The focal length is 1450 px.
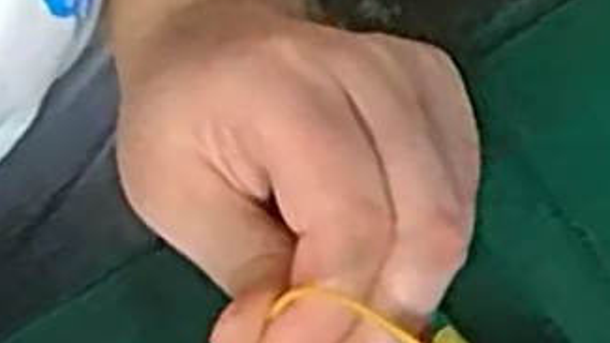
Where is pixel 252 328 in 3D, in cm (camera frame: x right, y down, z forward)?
(-1.2, 3.5, 32.0)

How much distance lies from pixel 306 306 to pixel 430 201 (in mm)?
35

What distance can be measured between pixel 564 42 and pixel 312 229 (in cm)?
10.5

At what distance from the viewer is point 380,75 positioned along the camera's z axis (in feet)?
1.082

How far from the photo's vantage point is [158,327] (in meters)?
0.361

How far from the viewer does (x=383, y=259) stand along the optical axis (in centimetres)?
31.2

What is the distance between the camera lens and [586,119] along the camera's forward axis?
1.238 feet

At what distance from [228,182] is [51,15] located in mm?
58

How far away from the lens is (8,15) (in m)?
0.311

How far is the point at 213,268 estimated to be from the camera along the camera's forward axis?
342 mm

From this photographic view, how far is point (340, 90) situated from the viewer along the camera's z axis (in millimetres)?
324

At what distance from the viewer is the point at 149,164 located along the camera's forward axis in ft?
1.176

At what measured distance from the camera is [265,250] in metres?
0.337

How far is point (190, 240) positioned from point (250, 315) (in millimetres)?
35

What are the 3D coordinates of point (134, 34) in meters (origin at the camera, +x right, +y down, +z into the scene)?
(-0.045, -0.036, 0.382)

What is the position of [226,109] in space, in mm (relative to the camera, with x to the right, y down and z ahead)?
(-18, -14, 328)
